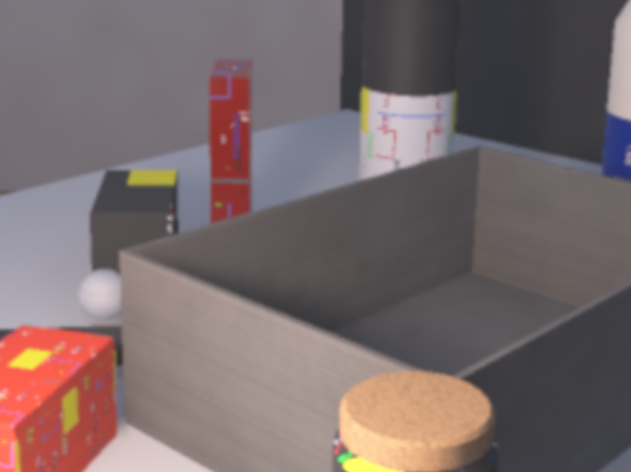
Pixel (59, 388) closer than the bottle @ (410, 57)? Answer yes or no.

yes

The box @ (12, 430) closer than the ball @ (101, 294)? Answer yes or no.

yes

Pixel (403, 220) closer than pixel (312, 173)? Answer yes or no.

yes

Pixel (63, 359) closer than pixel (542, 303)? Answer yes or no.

yes

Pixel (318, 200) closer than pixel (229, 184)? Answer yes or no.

yes

